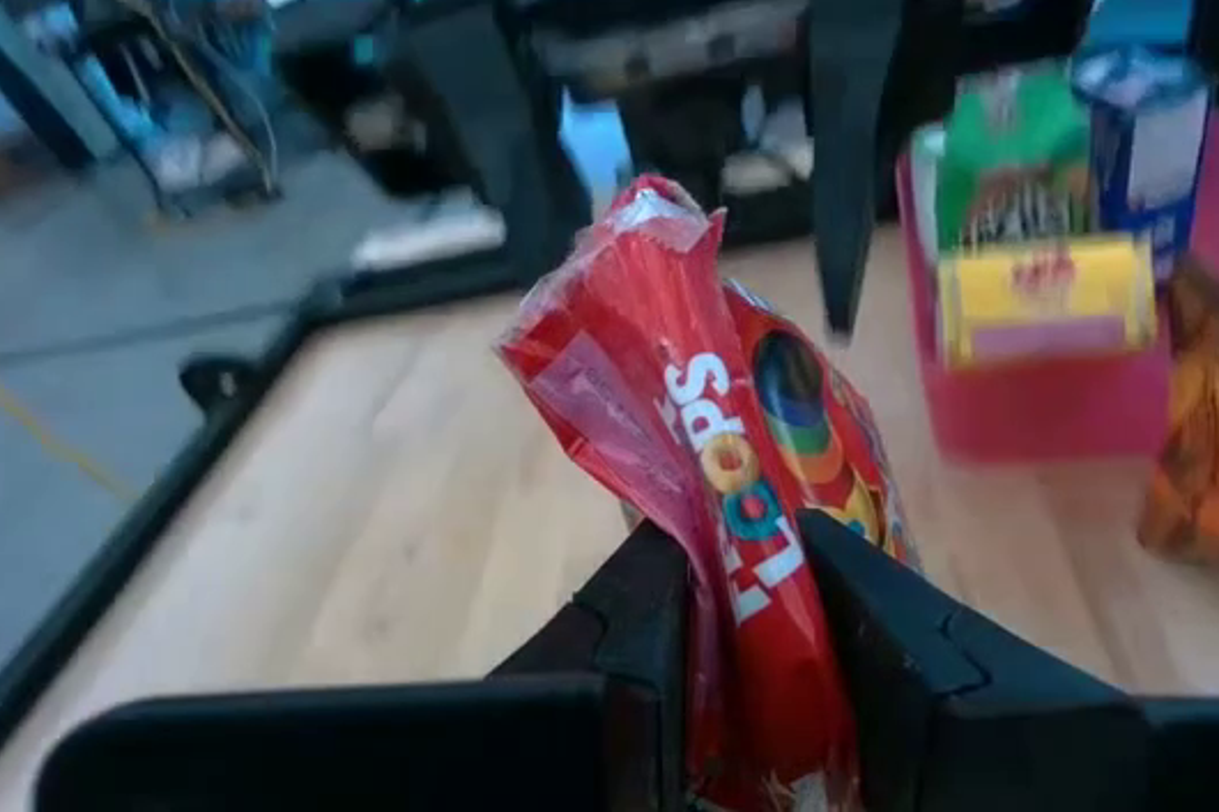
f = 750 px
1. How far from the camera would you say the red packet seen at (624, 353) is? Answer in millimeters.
About 94 mm.
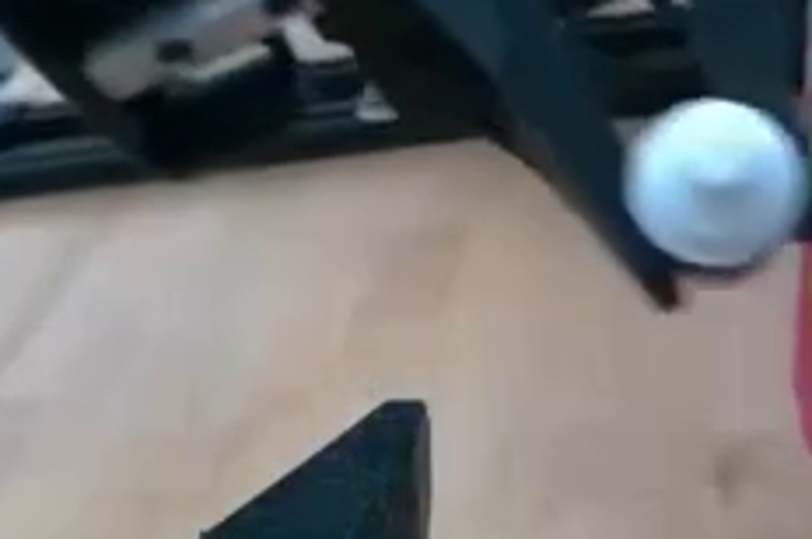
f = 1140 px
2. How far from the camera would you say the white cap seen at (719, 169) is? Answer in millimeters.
About 122 mm.
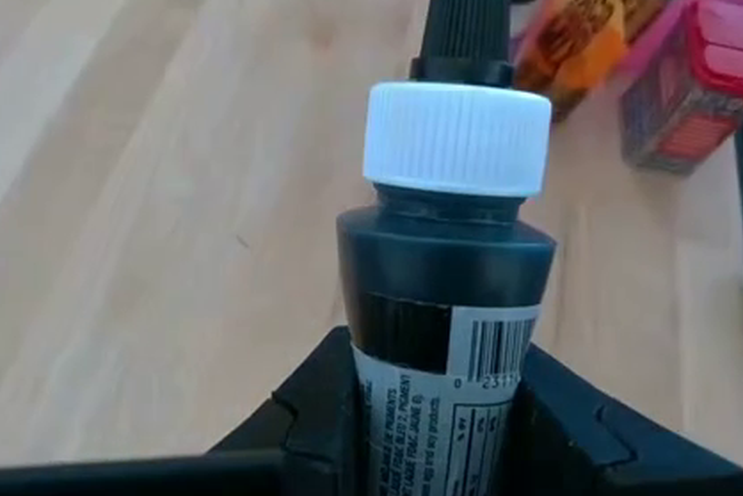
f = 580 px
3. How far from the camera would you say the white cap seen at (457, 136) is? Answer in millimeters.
About 75 mm.
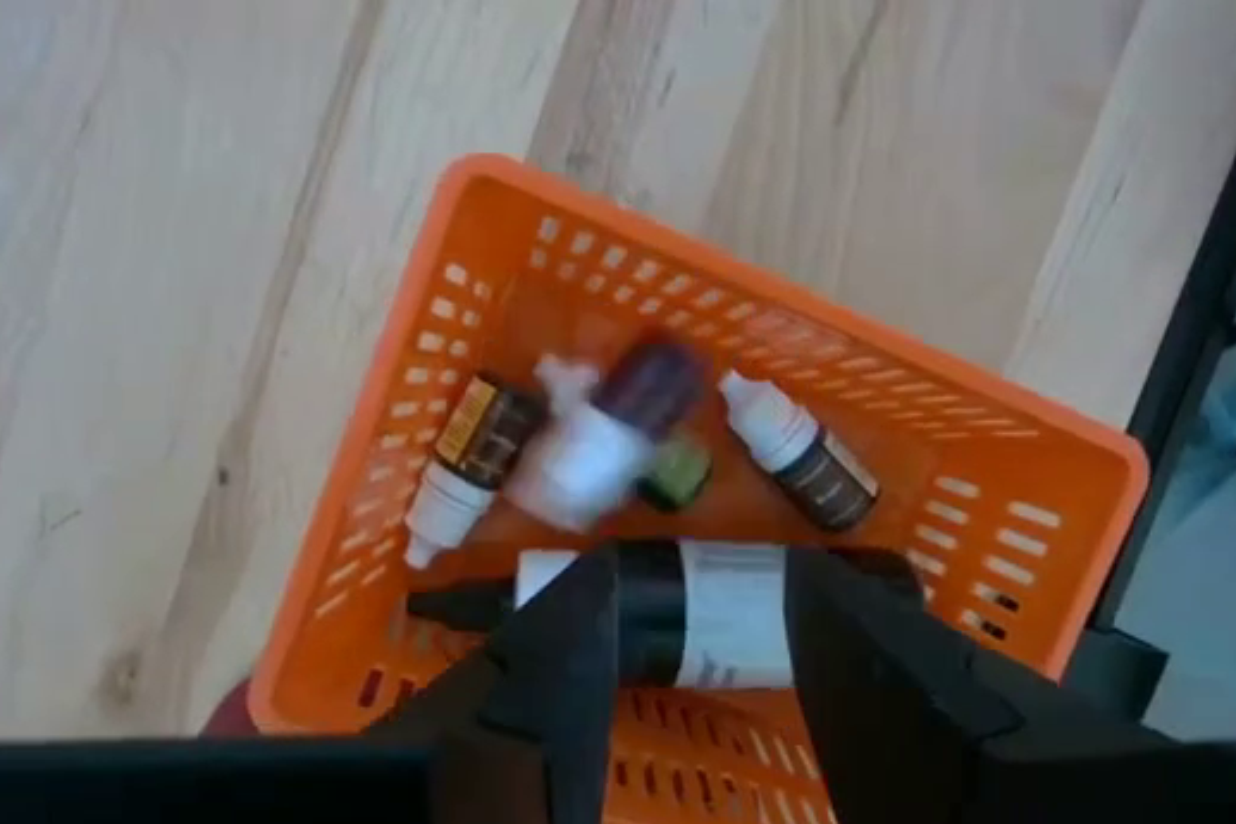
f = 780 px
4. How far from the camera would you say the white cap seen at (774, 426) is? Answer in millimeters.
About 186 mm.
